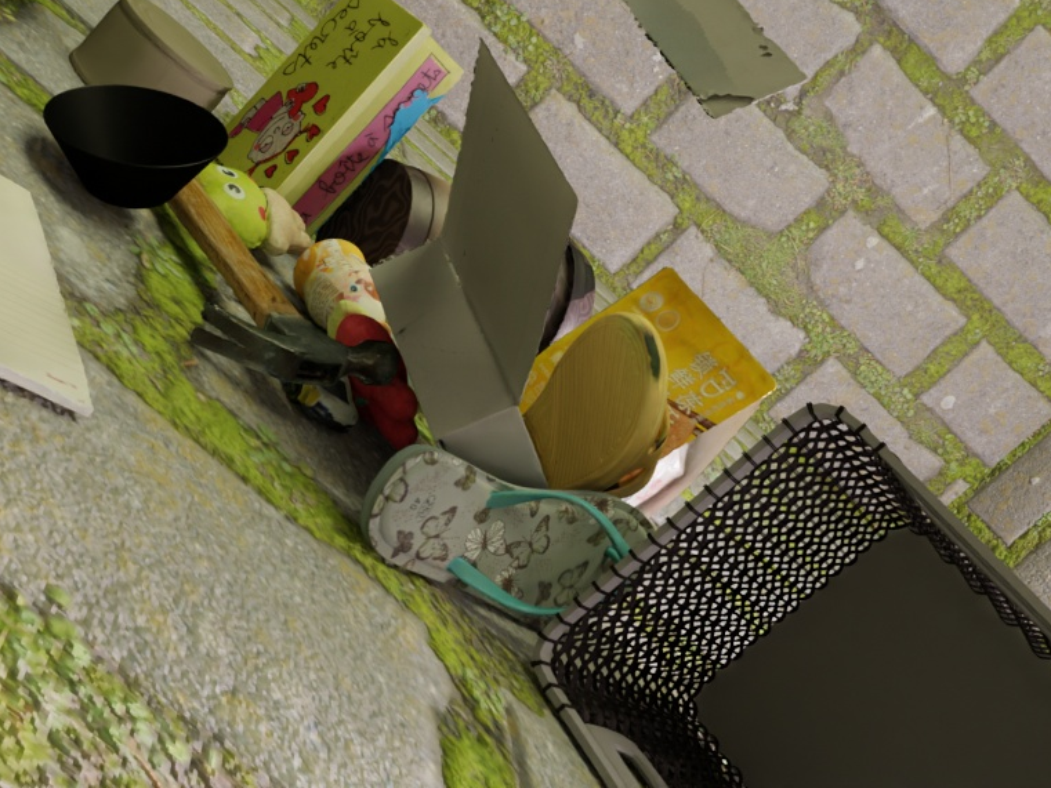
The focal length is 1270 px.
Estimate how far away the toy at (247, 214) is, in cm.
102.8
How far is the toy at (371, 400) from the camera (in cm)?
90.2
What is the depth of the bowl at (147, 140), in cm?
86.7
